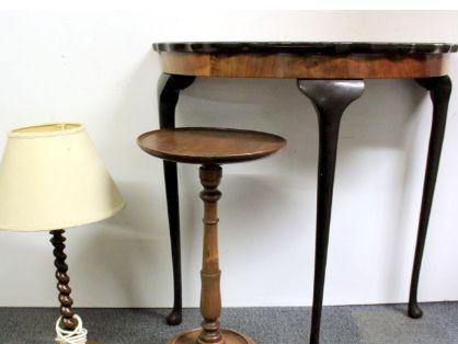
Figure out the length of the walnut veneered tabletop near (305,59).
0.70 metres
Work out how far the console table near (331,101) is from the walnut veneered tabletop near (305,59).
0.12 metres
